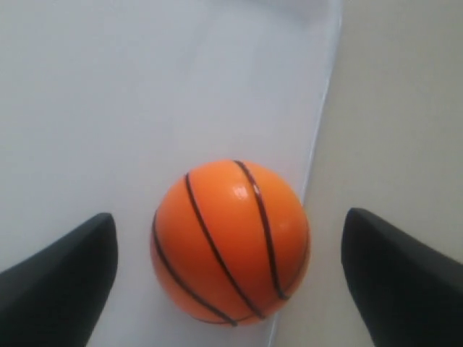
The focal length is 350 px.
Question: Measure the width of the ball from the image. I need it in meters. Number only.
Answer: 0.053

